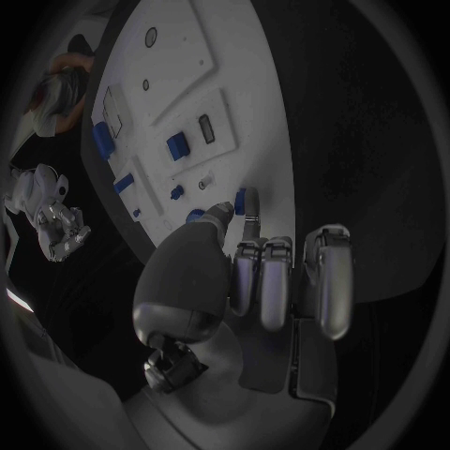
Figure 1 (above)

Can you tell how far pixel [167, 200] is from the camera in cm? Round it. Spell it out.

Twenty-one centimetres.

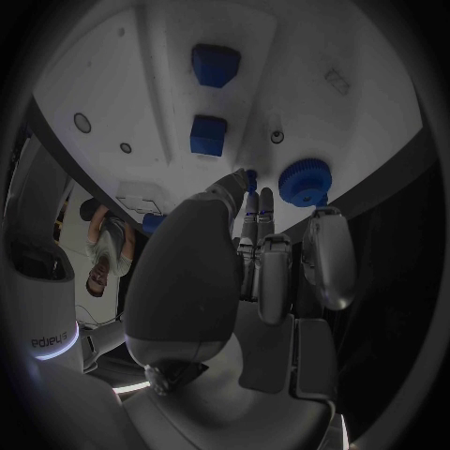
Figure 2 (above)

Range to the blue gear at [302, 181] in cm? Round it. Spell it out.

Eleven centimetres.

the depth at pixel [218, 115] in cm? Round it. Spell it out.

Seven centimetres.

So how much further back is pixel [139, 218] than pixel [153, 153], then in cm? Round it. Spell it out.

Eighteen centimetres.

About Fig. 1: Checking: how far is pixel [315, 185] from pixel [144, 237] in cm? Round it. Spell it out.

Forty-six centimetres.

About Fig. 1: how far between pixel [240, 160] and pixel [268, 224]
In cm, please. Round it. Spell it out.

Eight centimetres.

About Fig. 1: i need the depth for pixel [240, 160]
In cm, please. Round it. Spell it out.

Thirteen centimetres.

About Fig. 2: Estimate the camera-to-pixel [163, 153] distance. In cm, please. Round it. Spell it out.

Ten centimetres.

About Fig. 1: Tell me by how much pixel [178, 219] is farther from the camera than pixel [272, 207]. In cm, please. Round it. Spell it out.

Nine centimetres.

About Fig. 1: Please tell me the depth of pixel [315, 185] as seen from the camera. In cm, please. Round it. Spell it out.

Twelve centimetres.

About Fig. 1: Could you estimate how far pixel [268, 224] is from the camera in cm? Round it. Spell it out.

Sixteen centimetres.

